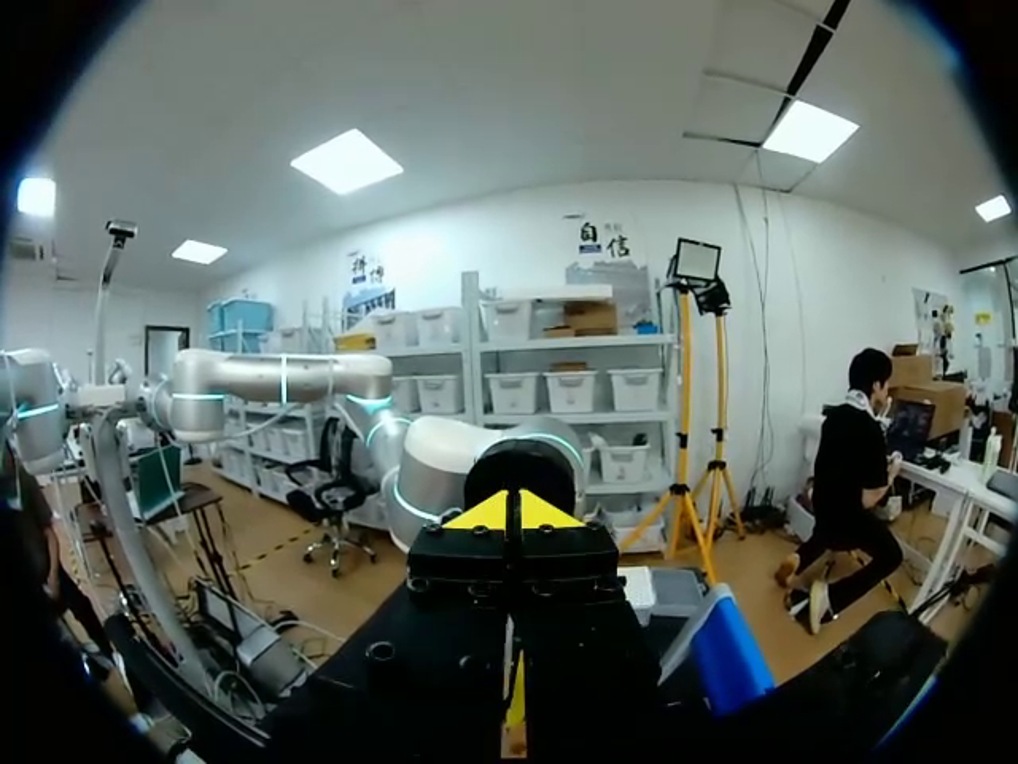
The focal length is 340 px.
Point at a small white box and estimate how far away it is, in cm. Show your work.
Location: (514, 390)
Opposite edges: (490, 393), (536, 393)
Size in pixels = 536 - 490 = 46 px
Real size ≈ 25.9 cm
Depth = focal length × real size / size in pixels = 340 × 25.9 / 46 = 191.4 cm
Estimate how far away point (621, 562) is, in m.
1.740
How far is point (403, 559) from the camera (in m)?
1.883
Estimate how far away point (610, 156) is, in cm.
189.9
